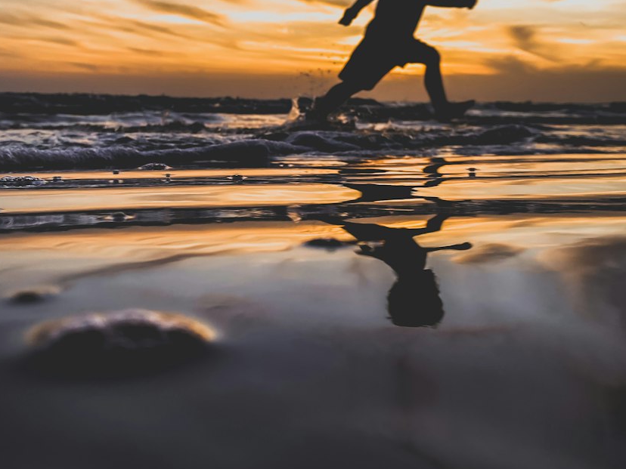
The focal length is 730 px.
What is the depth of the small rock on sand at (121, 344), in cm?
41.4
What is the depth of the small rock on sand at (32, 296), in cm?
53.3
